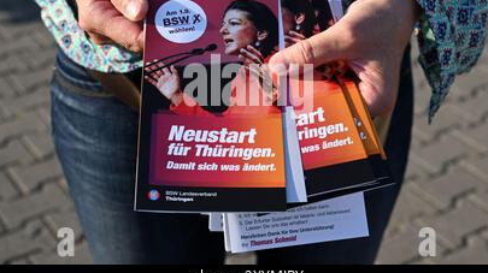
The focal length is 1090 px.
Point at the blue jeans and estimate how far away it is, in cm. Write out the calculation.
Pixel: (177, 235)
Edge pixels: (62, 162), (387, 217)
Span in the image = √((387 - 62)² + (217 - 162)²) = 330 px
Real span ≈ 31.2 cm
Depth = focal length · real span / span in the image = 1090 · 31.2 / 330 = 103.1 cm
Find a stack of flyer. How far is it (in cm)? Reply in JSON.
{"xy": [251, 105], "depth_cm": 82.6}
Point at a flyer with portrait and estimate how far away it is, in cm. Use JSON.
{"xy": [210, 90], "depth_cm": 82.6}
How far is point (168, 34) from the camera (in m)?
0.84
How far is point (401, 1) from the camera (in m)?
0.86
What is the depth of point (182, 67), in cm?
82.5
